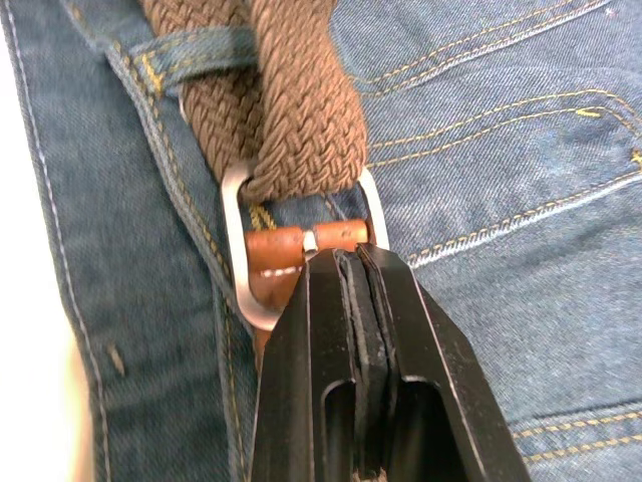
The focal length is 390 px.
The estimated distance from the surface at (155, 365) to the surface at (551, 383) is 4.3 inches.
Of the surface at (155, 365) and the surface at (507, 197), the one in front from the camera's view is the surface at (155, 365).
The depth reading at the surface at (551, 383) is 4.4 inches.
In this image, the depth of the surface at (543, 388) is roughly 4.4 inches.
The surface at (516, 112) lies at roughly 5.7 inches from the camera.
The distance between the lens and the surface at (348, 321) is 2.6 inches.
